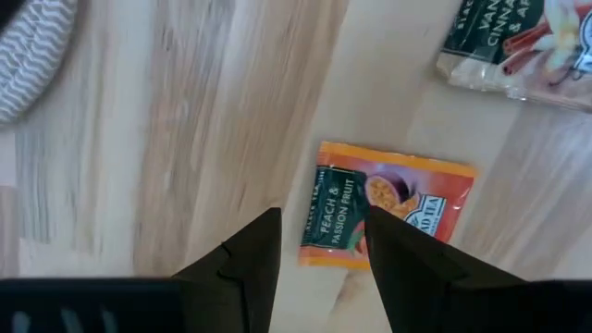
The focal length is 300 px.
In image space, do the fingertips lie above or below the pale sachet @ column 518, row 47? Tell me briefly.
In the frame, the fingertips are below the pale sachet @ column 518, row 47.

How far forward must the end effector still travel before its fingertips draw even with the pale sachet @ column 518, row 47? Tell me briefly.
The pale sachet @ column 518, row 47: 4 cm.

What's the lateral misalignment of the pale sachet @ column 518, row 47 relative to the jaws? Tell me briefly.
Close to 8 cm right.

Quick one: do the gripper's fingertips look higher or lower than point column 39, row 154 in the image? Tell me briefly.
In the image, the gripper's fingertips appear lower than point column 39, row 154.

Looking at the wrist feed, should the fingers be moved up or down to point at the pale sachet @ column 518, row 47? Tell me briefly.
Move up in the image.

